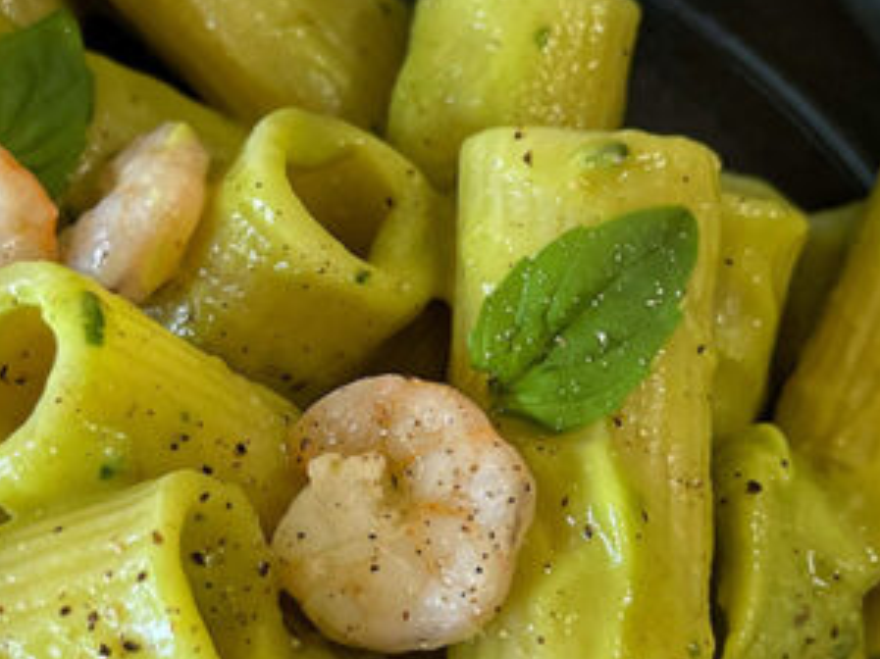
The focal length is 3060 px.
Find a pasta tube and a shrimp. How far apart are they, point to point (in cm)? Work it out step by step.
Pasta tube: at (601, 472), depth ≈ 26.9 cm
Shrimp: at (401, 516), depth ≈ 26.6 cm
Difference across the image ≈ 1.8 cm
Depth difference = 26.9 - 26.6 = 0.3 cm
Total distance = √(difference across the image² + depth difference²) = √(1.8² + 0.3²) = 1.8 cm
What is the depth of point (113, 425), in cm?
26.4
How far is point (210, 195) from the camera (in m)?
0.283
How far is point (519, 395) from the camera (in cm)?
27.4
